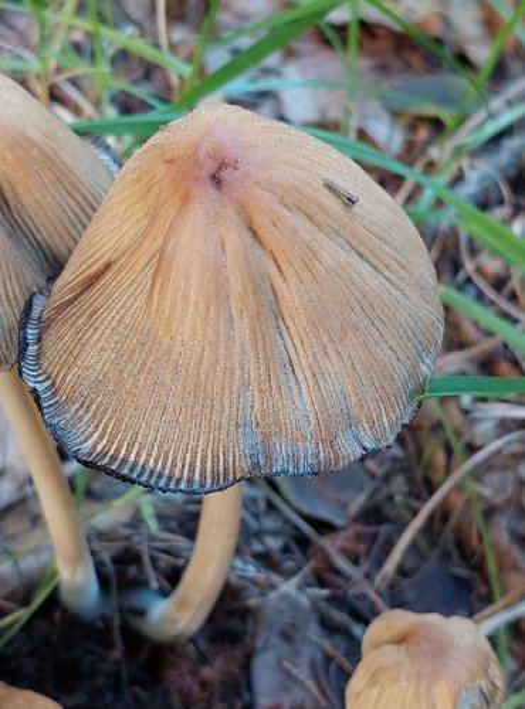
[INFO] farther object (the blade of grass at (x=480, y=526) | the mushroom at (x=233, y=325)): the blade of grass
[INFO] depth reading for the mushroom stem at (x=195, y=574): 16 cm
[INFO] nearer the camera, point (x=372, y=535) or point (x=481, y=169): point (x=372, y=535)
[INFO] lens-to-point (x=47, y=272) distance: 14 cm
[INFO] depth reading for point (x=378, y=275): 13 cm
